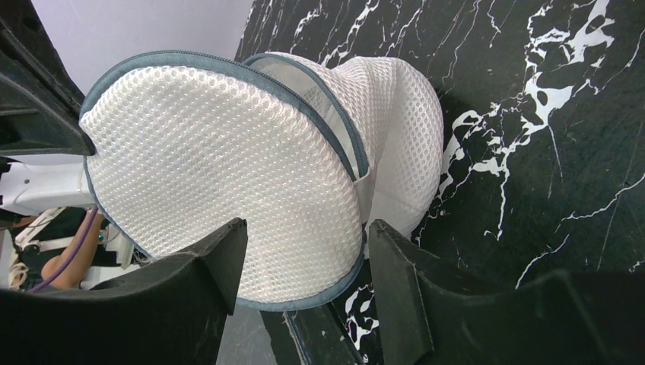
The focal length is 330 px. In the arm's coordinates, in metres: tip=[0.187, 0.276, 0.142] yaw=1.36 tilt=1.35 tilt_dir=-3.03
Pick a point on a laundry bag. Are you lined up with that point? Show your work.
Laundry bag: at (276, 141)
Going straight down, the gripper lands at: (340, 229)
Offset right in the image: about 0.005 m, after correcting for the viewing angle (in raw pixels, the point is left of the landing spot)
Offset up in the image: about 0.035 m
Image right, in the arm's axes = (cos(yaw), sin(yaw)) = (cos(1.36), sin(1.36)) = (0.209, 0.978)
Image up, in the arm's axes = (-sin(yaw), cos(yaw)) = (-0.978, 0.209)
Move = offset right * image right + offset up * image up = 0.005 * (0.209, 0.978) + 0.035 * (-0.978, 0.209) = (-0.033, 0.012) m
New position = tip + move = (0.187, 0.276) + (-0.033, 0.012) = (0.154, 0.288) m
Length of the move = sqrt((-0.033)^2 + 0.012^2) = 0.035 m
Lined up (within 0.02 m)? 0.035 >= 0.02, so no
